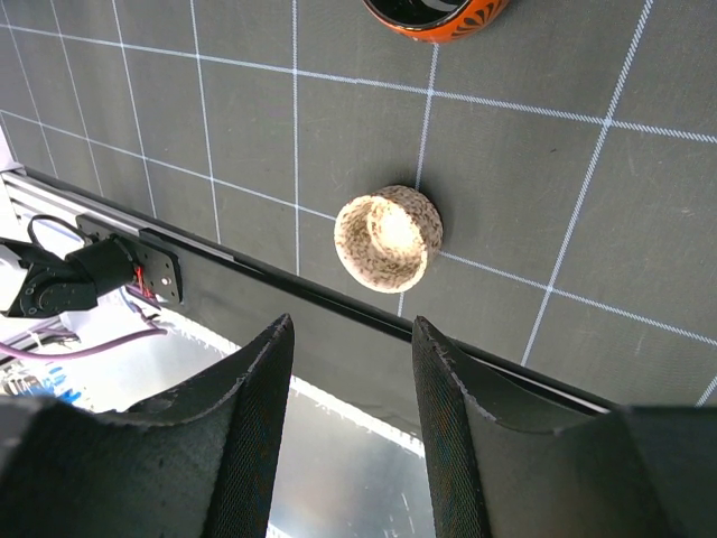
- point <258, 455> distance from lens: 91 millimeters
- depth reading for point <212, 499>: 64 millimeters
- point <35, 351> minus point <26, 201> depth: 106 millimeters
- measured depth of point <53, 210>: 637 millimeters
